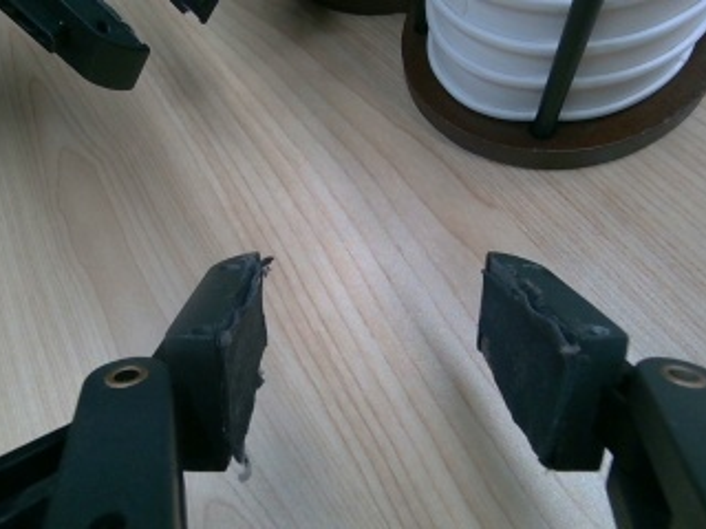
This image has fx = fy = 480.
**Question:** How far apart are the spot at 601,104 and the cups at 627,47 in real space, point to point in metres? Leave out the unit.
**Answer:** 0.024

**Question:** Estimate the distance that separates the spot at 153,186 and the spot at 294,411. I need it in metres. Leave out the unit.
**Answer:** 0.114

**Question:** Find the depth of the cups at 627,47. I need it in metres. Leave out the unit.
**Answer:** 0.128

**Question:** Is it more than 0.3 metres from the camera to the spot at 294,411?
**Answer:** no

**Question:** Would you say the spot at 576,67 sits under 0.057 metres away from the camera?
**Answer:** no

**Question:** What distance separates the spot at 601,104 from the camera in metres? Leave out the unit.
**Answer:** 0.150

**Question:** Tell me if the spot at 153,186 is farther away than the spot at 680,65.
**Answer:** yes

